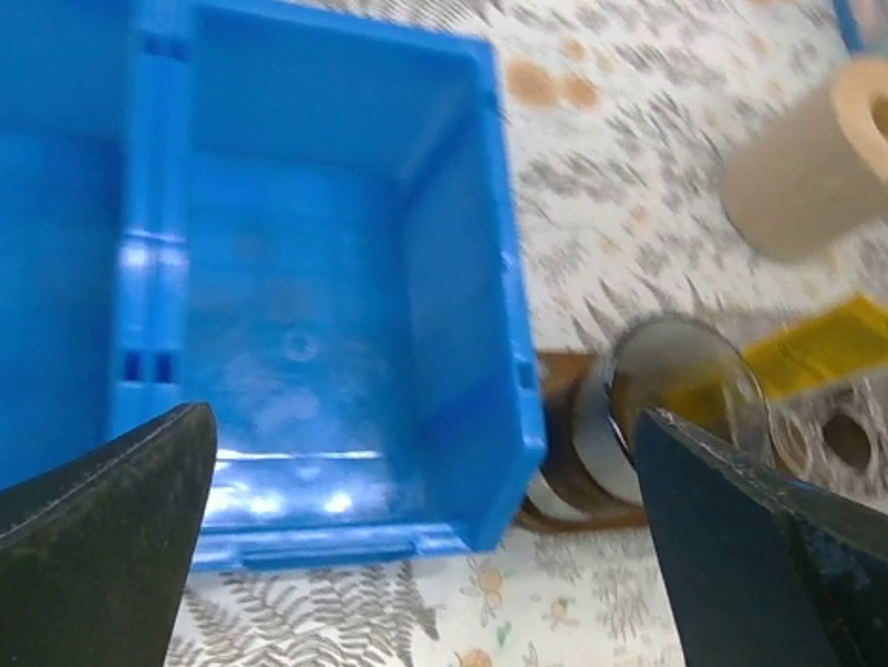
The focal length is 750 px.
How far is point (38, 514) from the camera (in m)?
0.09
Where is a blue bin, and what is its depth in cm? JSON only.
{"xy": [137, 192], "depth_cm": 27.3}
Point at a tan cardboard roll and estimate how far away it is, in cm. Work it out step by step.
Location: (860, 148)
Edge pixels: (792, 110), (876, 218)
Span in pixels = √((876 − 792)² + (218 − 110)²) = 137 px
True span ≈ 9.0 cm
Depth = focal length × true span ÷ span in pixels = 750 × 9.0 ÷ 137 = 49.3 cm
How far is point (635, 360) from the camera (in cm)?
33.7
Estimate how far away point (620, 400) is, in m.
0.36
